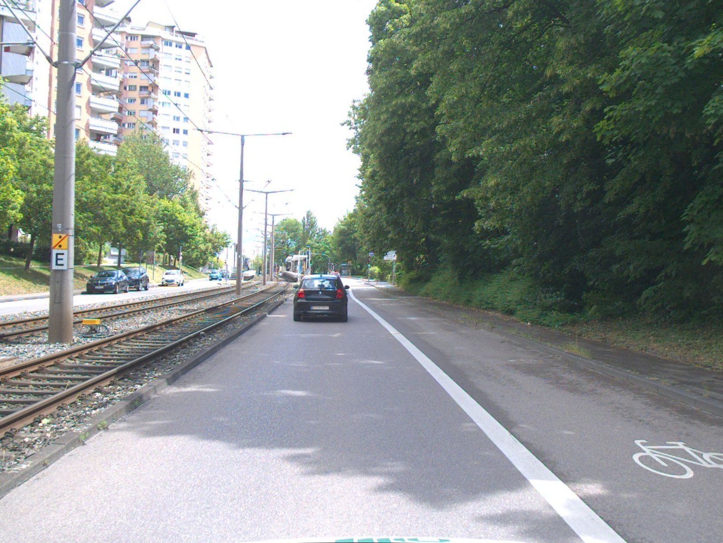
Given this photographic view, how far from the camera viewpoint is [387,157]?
30.4 m

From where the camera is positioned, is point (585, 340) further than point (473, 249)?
No

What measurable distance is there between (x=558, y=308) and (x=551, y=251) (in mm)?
1691

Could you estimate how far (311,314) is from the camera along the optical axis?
22.0 m

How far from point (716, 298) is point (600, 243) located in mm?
5530

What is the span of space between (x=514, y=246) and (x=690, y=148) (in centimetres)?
596

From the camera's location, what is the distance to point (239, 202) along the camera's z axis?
47.6 metres

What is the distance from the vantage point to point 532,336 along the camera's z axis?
1661 centimetres

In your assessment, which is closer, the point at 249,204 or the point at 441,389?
the point at 441,389

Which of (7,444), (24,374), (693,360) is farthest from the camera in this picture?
(693,360)

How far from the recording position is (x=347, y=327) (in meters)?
20.5

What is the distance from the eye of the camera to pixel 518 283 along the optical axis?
25.8m

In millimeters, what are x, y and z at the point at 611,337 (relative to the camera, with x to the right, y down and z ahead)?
(5405, 1360, 15847)

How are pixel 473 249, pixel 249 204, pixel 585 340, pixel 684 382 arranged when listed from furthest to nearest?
pixel 249 204 > pixel 473 249 > pixel 585 340 > pixel 684 382

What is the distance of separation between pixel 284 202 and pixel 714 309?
3572 cm

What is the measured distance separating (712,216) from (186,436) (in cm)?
941

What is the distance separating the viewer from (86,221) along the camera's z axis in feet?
160

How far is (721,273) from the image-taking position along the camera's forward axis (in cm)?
1462

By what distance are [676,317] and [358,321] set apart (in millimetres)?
10090

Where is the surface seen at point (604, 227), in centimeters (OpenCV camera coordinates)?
(645, -112, 1944)

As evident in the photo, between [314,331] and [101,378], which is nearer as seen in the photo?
[101,378]

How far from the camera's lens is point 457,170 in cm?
3393

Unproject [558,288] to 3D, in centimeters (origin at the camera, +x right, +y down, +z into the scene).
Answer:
(558, 44, 2076)
